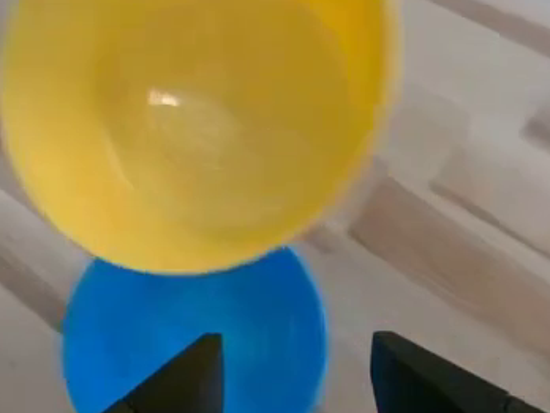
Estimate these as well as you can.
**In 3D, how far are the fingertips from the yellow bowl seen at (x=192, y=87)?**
0.117 metres

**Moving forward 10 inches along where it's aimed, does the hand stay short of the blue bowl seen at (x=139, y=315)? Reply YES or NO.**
NO

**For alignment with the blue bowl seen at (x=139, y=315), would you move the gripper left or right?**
left

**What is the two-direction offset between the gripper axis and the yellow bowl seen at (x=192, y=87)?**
0.034 metres to the left, then 0.050 metres up

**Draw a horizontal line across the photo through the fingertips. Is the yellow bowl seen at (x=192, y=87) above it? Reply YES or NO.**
YES

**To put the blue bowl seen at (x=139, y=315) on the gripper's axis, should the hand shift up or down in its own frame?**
down

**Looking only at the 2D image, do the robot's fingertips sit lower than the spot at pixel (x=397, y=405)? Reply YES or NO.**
NO

